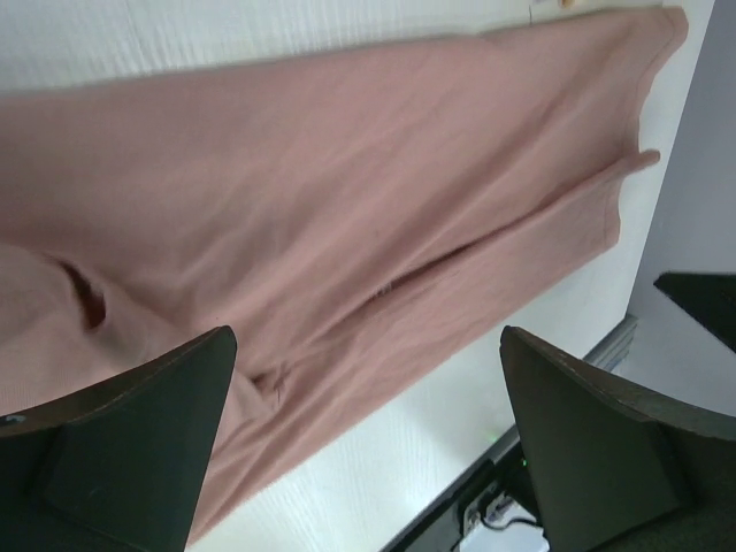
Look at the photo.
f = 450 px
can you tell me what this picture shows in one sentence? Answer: a wrinkled, dusty pink piece of fabric is spread on a white surface, with the dark jaws of a gripper in front of it.
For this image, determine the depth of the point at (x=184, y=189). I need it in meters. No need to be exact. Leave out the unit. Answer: 0.16
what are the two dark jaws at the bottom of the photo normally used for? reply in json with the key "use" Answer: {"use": "gripping and picking things up"}
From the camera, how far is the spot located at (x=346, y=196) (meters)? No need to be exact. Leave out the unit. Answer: 0.21
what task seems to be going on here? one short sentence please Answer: it looks like a gripper is handling or folding a piece of fabric.
